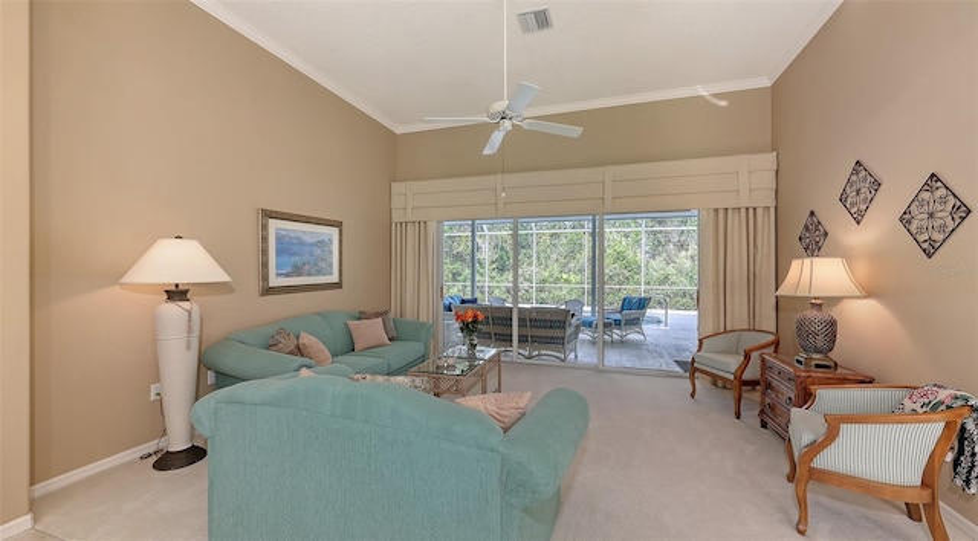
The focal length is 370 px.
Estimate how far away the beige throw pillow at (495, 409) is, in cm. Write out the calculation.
Opposite edges: (454, 400), (531, 397)
Real size ≈ 34.7 cm
Apparent size = sqrt((531 - 454)^2 + (400 - 397)^2) = 77 px
Distance = focal length * real size / apparent size = 370 * 34.7 / 77 = 166.7 cm
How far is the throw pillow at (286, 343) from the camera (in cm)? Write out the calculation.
Opposite edges: (268, 345), (298, 345)
Real size ≈ 26.9 cm
Apparent size = 298 - 268 = 30 px
Distance = focal length * real size / apparent size = 370 * 26.9 / 30 = 331.8 cm
